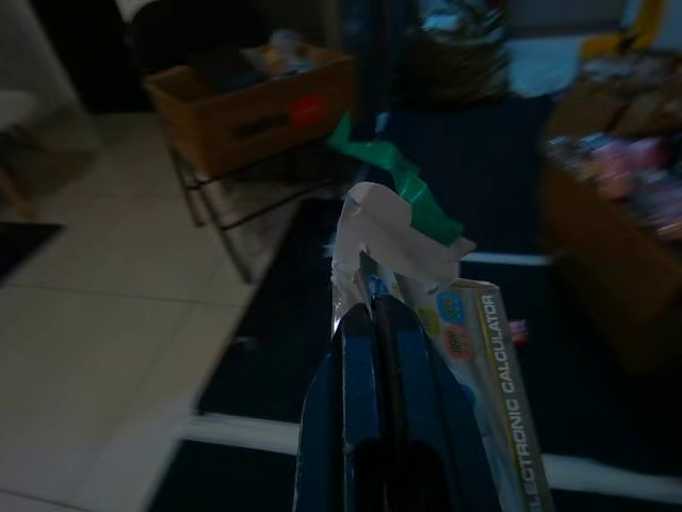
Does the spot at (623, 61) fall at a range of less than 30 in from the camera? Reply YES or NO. NO.
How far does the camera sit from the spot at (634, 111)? Somewhere near 117.6 cm.
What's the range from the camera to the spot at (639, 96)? It's about 120.1 cm away.
